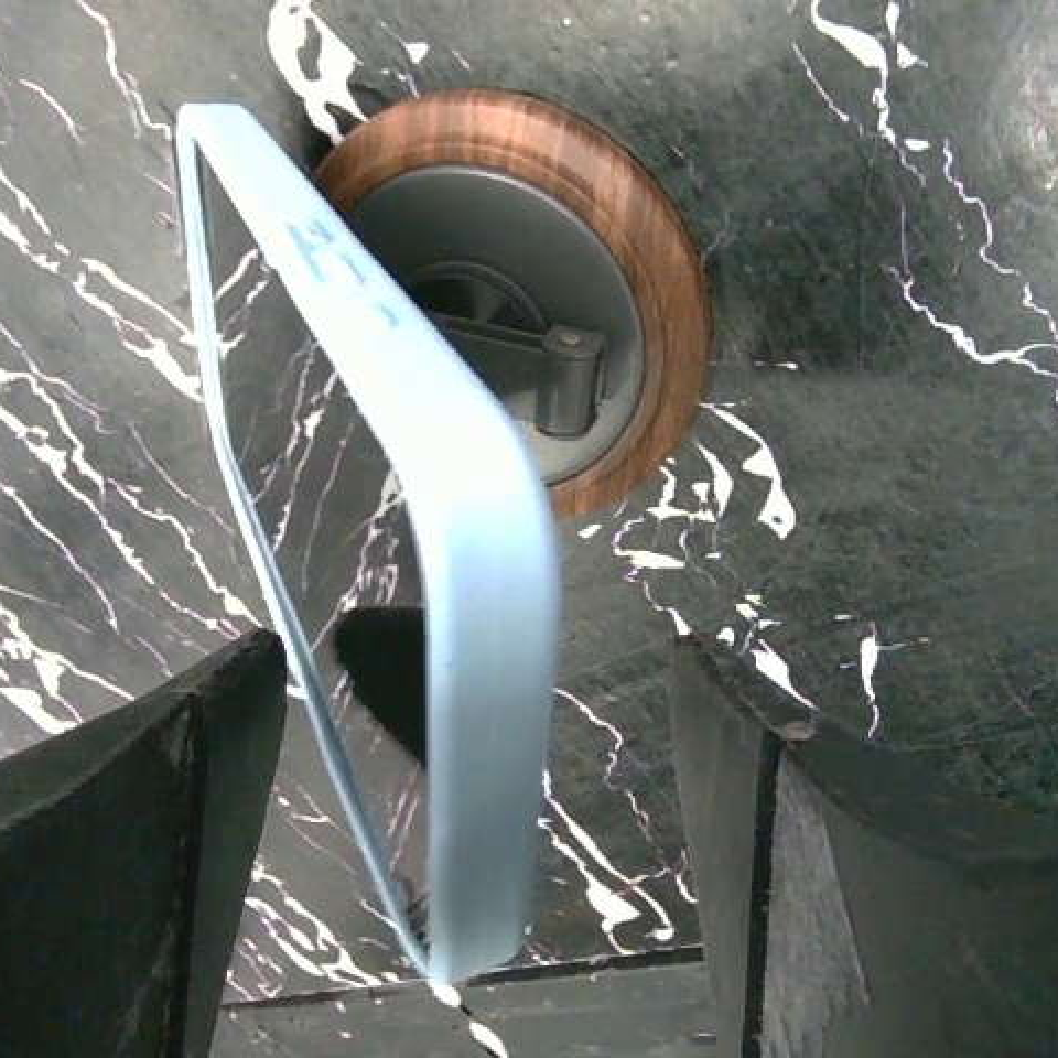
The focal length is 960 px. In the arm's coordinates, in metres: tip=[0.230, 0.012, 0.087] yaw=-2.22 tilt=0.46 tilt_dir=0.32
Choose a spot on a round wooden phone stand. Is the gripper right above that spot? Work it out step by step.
Round wooden phone stand: pixel (499, 203)
Going straight down, the gripper lands at: (606, 443)
Error right in the picture ~ -0.024 m
Error up in the picture ~ 0.047 m
Picture right, in the arm's axes = (cos(yaw), sin(yaw)) = (cos(-2.22), sin(-2.22)) = (-0.605, -0.797)
Picture up, in the arm's axes = (-sin(yaw), cos(yaw)) = (0.797, -0.605)
Move = error right * picture right + error up * picture up = -0.024 * (-0.605, -0.797) + 0.047 * (0.797, -0.605) = (0.052, -0.009) m
Goal = tip + move = (0.230, 0.012) + (0.052, -0.009) = (0.282, 0.003) m
Length of the move = sqrt(0.052**2 + (-0.009)**2) = 0.053 m
Lined up (within 0.02 m)? 0.053 >= 0.02, so no
